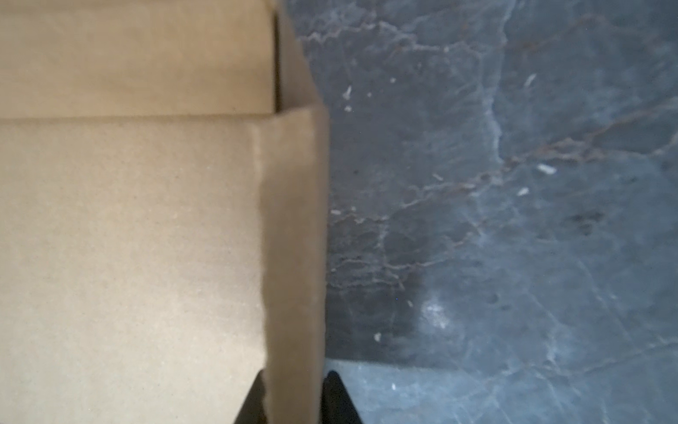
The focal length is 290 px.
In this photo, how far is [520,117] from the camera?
8.3 cm

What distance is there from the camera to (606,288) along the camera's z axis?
0.094 meters

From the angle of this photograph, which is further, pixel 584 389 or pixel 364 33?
pixel 584 389

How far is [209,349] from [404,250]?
7.4 centimetres

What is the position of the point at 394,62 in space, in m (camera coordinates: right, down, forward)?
(0.014, -0.037, 0.081)

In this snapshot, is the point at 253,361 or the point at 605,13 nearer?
the point at 605,13

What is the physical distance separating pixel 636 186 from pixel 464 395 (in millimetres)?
75

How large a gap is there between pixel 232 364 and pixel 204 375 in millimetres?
12

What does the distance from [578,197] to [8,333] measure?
19.7 cm

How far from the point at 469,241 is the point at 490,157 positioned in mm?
23

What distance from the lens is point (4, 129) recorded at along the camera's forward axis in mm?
70

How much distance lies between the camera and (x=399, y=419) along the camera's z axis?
11.0 centimetres

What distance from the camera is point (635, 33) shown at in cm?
7.8

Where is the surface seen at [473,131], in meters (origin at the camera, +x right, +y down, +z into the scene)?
(0.035, -0.020, 0.085)

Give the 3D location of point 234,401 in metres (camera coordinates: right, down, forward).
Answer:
(-0.039, 0.067, 0.103)

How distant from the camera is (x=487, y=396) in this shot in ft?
0.344

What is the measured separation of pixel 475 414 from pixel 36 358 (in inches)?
6.52

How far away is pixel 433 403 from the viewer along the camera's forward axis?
4.22 inches

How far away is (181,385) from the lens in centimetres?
9.9

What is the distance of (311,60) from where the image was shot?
3.18 inches

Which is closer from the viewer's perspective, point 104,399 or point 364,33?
point 364,33
